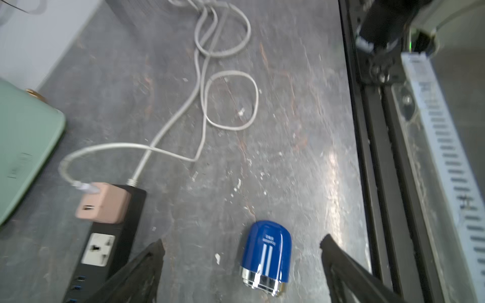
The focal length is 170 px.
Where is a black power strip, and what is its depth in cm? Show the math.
Location: (90, 276)
Endpoints: (86, 240), (128, 256)
Size in the image = √((128 - 86)² + (256 - 240)²) = 45 px
Actual size ≈ 5.8 cm
Depth = focal length · actual size / size in the image = 170 · 5.8 / 45 = 21.9 cm
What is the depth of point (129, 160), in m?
0.304
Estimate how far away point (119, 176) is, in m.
0.294
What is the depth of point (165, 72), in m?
0.380
